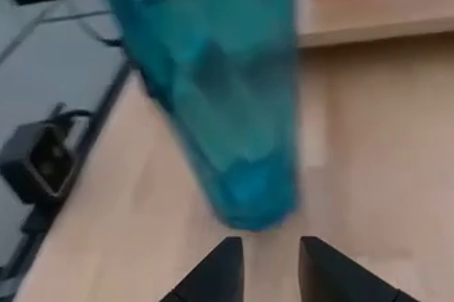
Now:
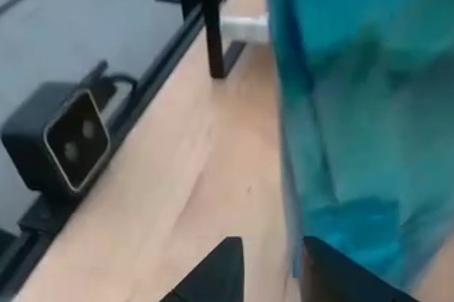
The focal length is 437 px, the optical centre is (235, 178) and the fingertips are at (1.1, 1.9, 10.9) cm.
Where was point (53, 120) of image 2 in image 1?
[31, 147]
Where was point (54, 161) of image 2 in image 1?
[37, 176]
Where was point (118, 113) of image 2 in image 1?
[81, 137]
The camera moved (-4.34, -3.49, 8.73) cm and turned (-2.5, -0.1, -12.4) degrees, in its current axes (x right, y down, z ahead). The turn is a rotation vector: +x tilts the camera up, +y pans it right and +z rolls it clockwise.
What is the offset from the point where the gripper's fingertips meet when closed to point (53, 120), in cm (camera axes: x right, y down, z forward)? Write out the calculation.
In image 1: (31, 147)
Lens distortion: small
With the camera's turn undone = (31, 147) rotated by (2.5, 0.1, 12.4) degrees = (44, 85)
Parallax in y = 85 − 120 = -35 px
Pixels from centre = 85 − 178 = -93 px
Depth = (focal length × move down − pixels from centre × move ahead) ÷ parallax = (437 × (-3.49) − (-93) × 8.73) ÷ (-35) = (-1525.13 − (-811.89)) ÷ (-35) = -713.24 ÷ (-35) = 20.4 cm
Right of the camera = (x − centre x) × depth ÷ focal length = (53 − 235) × 20.4 ÷ 437 = -8.5 cm
Down from the camera = (y − centre y) × depth ÷ focal length = (120 − 178) × 20.4 ÷ 437 = -2.7 cm
From the fingertips = (right, down, depth) − fingertips = (-8.5, -2.7, 20.4) − (1.1, 1.9, 10.9) = (-9.6, -4.6, 9.5) cm
Between the fingers? no
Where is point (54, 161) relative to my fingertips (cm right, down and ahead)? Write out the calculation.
In image 1: (37, 176)
Lens distortion: small
With the camera's turn undone = (37, 176) rotated by (2.5, 0.1, 12.4) degrees = (44, 115)
Parallax in y = 115 − 161 = -46 px
Pixels from centre = 115 − 178 = -63 px
Depth = (focal length × move down − pixels from centre × move ahead) ÷ parallax = (437 × (-3.49) − (-63) × 8.73) ÷ (-46) = (-1525.13 − (-549.99)) ÷ (-46) = -975.14 ÷ (-46) = 21.2 cm
Right of the camera = (x − centre x) × depth ÷ focal length = (54 − 235) × 21.2 ÷ 437 = -8.8 cm
Down from the camera = (y − centre y) × depth ÷ focal length = (161 − 178) × 21.2 ÷ 437 = -0.8 cm
From the fingertips = (right, down, depth) − fingertips = (-8.8, -0.8, 21.2) − (1.1, 1.9, 10.9) = (-9.9, -2.7, 10.3) cm
Between the fingers? no
